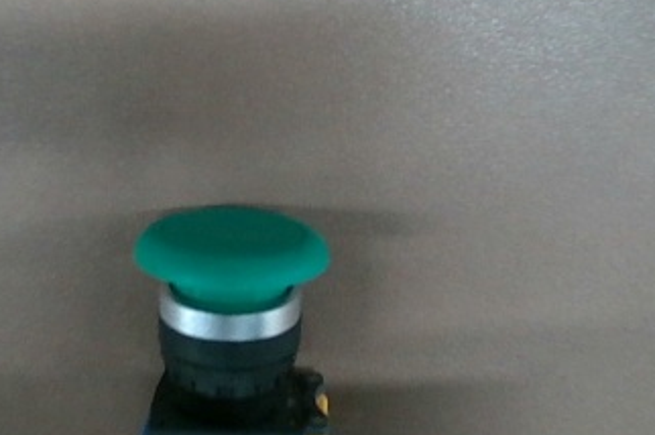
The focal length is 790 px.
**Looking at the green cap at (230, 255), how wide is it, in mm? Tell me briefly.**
The estimated width of the green cap at (230, 255) is 37 millimetres.

